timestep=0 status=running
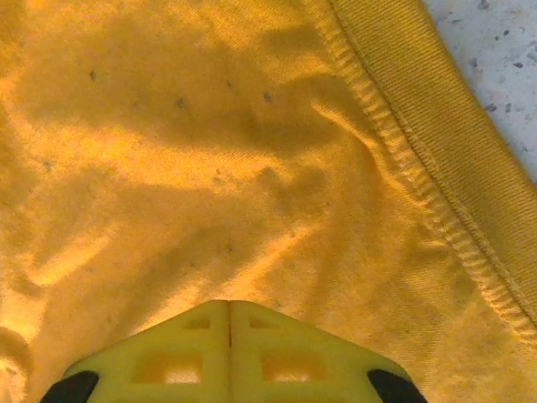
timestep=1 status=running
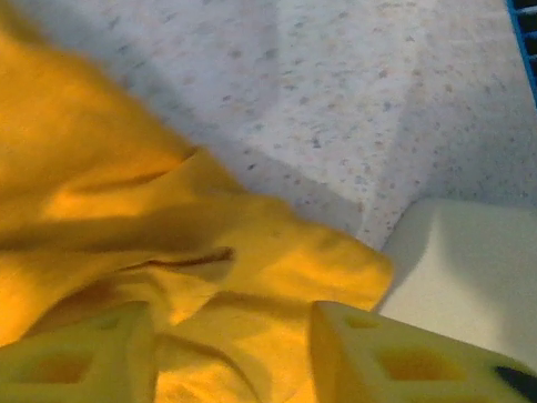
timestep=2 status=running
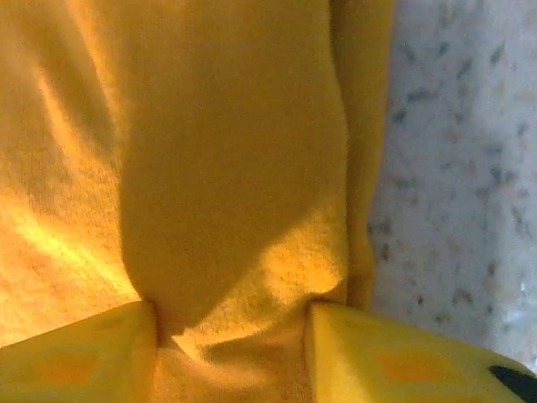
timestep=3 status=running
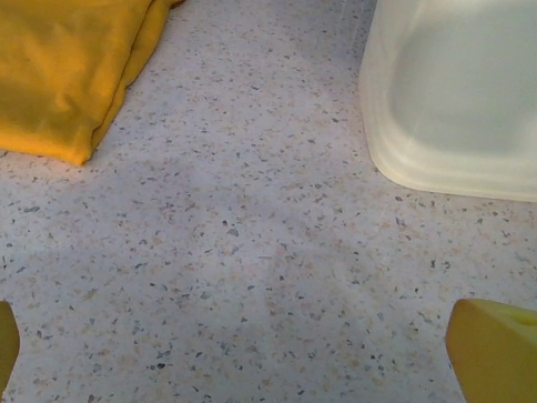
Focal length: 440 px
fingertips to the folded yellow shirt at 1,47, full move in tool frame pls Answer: Left: 0.152 meters, up: 0.013 meters, forward: 0.224 meters
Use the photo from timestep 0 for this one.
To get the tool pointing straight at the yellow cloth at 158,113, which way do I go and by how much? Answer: Left: 0.025 meters, up: 0.019 meters
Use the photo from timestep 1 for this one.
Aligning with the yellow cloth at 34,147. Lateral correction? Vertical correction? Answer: Left: 0.044 meters, up: 0.032 meters
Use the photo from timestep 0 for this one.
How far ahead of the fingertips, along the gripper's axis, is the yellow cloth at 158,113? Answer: 0.078 meters
